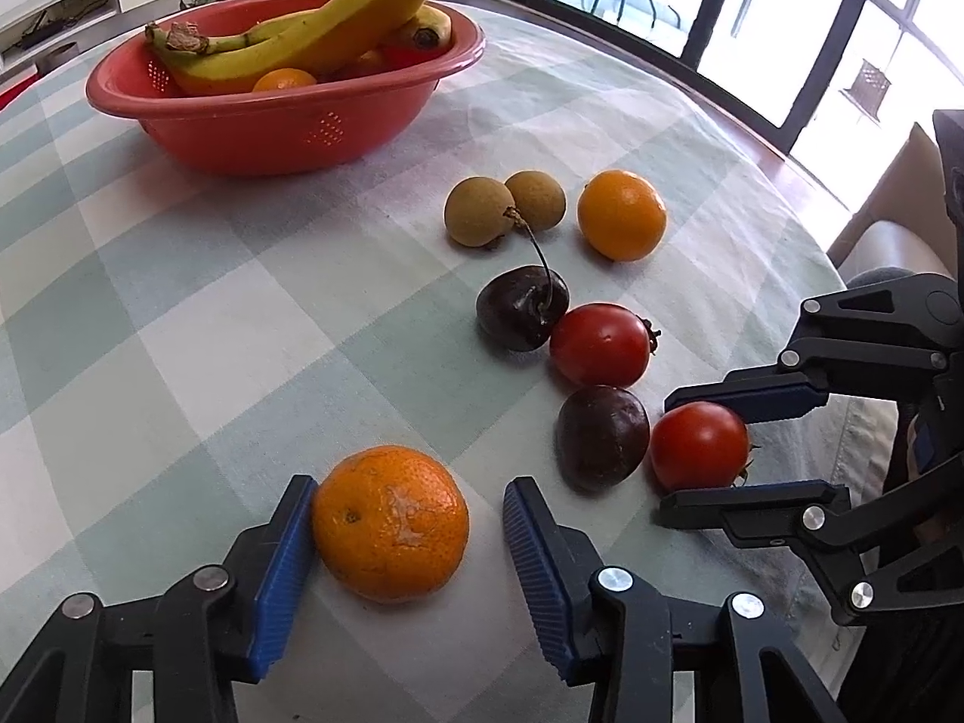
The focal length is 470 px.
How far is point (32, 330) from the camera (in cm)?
14.3
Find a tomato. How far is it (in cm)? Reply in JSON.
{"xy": [700, 440], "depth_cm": 11.7}
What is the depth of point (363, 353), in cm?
15.3
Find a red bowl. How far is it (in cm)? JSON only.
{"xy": [319, 127], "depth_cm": 15.8}
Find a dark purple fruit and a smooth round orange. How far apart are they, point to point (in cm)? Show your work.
Dark purple fruit: pixel (604, 423), depth ≈ 12.0 cm
Smooth round orange: pixel (390, 512), depth ≈ 9.7 cm
Gap across the image ≈ 6.0 cm
Depth gap = 12.0 − 9.7 = 2.3 cm
Distance = √(gap across the image² + depth gap²) = √(6.0² + 2.3²) = 6.4 cm
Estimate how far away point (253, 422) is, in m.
0.136
